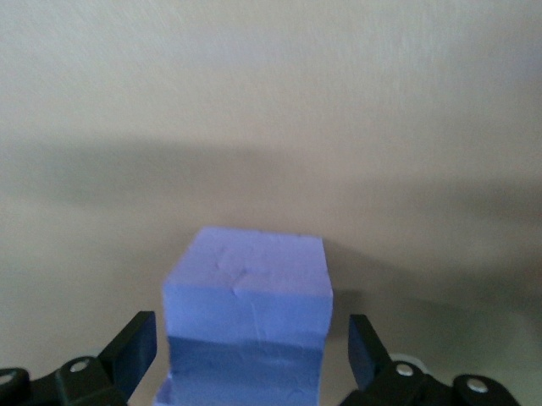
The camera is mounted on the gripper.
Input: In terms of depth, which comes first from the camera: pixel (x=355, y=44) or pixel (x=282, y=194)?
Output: Pixel (x=355, y=44).
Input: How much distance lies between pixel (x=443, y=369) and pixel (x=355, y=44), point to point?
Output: Approximately 0.181m.
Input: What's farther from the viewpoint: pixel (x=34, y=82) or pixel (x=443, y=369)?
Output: Pixel (x=443, y=369).
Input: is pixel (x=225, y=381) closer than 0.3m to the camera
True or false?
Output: True.
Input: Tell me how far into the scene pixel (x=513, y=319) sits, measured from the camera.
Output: Approximately 0.175m.
